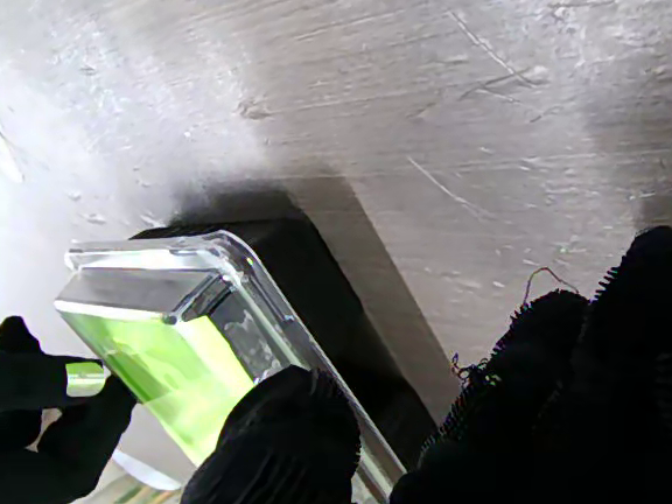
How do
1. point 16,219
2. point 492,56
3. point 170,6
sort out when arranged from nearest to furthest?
point 492,56 → point 170,6 → point 16,219

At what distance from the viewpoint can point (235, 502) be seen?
0.102 meters

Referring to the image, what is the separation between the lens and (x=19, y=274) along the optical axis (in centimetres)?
59.7

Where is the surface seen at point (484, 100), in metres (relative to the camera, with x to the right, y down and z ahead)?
(0.035, -0.035, 0.147)

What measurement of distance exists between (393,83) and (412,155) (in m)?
0.022

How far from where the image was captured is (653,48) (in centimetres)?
11.0

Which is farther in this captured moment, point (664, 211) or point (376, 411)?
point (376, 411)

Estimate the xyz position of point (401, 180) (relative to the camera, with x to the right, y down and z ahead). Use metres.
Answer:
(0.020, -0.021, 0.187)

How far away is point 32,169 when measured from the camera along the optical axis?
403mm

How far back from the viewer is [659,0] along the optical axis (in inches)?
4.12

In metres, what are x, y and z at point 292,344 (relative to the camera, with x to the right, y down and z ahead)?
(-0.014, 0.033, 0.237)

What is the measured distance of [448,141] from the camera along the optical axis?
0.164 m

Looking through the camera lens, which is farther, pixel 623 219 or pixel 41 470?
pixel 41 470

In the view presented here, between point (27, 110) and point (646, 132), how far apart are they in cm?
31.0

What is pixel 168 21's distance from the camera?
8.51 inches

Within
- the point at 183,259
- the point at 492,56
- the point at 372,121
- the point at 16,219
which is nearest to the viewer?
the point at 492,56

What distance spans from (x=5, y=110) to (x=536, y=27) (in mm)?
316

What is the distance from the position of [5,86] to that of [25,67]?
3.7 centimetres

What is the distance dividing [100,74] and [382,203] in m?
0.134

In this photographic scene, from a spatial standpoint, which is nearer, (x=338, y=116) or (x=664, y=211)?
(x=664, y=211)

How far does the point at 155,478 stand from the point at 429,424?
2.266 ft

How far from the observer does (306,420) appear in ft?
0.379

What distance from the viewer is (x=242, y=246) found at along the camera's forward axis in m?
0.227
